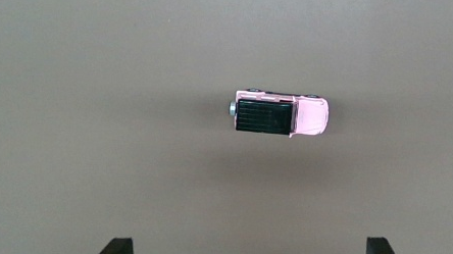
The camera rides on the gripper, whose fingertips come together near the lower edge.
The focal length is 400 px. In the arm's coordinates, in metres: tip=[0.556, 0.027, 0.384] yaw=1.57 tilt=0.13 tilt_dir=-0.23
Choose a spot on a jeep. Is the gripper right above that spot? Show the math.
Jeep: pixel (281, 115)
Going straight down, the gripper lands at: (276, 80)
Offset right in the image ≈ 0.007 m
Offset up in the image ≈ -0.025 m
Image right, in the arm's axes = (cos(yaw), sin(yaw)) = (cos(1.57), sin(1.57)) = (0.001, 1.000)
Image up, in the arm's axes = (-sin(yaw), cos(yaw)) = (-1.000, 0.001)
Move = offset right × image right + offset up × image up = 0.007 × (0.001, 1.000) + (-0.025) × (-1.000, 0.001) = (0.025, 0.007) m
New position = tip + move = (0.556, 0.027) + (0.025, 0.007) = (0.581, 0.034) m
Distance to move = √(0.025² + 0.007²) = 0.026 m
Lined up (within 0.02 m)? 0.026 ≥ 0.02, so no
